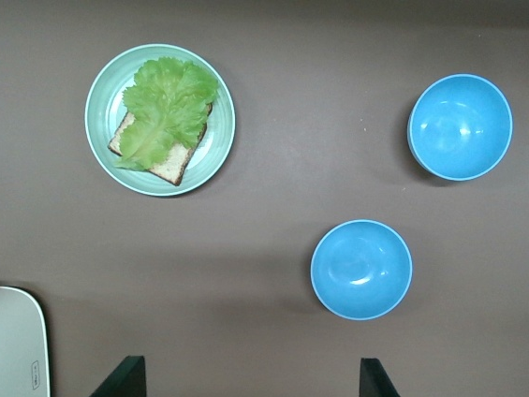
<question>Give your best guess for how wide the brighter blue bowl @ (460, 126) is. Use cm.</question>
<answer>13.0 centimetres</answer>
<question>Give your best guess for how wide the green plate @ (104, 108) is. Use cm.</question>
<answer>20.1 centimetres</answer>
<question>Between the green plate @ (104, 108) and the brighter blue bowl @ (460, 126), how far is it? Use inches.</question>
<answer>19.3 inches</answer>
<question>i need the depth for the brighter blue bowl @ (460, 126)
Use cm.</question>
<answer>50.0 centimetres</answer>
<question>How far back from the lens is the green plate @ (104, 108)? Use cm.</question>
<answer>49.3 centimetres</answer>
